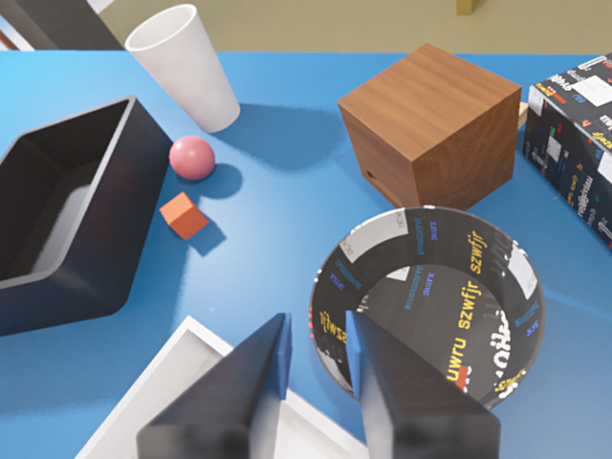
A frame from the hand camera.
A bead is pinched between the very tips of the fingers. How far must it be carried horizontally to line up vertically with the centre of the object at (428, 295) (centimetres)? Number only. 4.7
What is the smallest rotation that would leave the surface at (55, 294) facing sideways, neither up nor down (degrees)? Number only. 0
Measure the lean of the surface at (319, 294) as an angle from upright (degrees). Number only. 4
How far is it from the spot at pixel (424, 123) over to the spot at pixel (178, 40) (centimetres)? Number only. 25.6
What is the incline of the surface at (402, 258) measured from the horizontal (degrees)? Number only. 70
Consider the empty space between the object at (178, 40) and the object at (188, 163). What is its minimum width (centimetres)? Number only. 4.1
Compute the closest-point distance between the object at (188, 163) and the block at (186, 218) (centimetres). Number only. 2.9
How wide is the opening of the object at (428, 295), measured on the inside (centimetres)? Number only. 11.3
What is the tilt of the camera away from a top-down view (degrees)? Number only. 41
